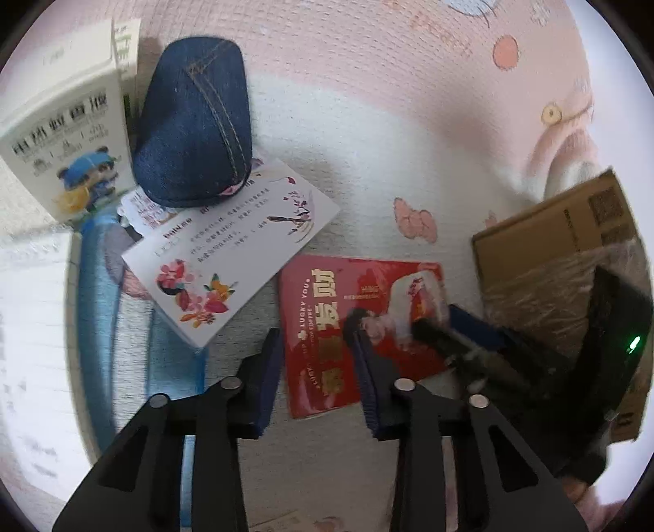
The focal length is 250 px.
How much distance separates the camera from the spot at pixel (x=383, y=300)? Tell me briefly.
6.0 inches, roughly.
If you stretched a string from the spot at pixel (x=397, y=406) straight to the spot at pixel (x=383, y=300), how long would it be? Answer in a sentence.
I'd say 3.5 inches.
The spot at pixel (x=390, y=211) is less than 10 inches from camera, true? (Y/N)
Y
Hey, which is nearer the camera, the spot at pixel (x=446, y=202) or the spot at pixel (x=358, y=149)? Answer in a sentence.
The spot at pixel (x=358, y=149) sits closer.
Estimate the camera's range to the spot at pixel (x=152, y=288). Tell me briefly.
Looks like 3.6 inches.
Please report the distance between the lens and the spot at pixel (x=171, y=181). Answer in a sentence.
I'd estimate 3.8 inches.
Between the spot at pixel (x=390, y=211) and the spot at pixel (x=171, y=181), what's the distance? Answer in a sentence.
I get 5.7 inches.
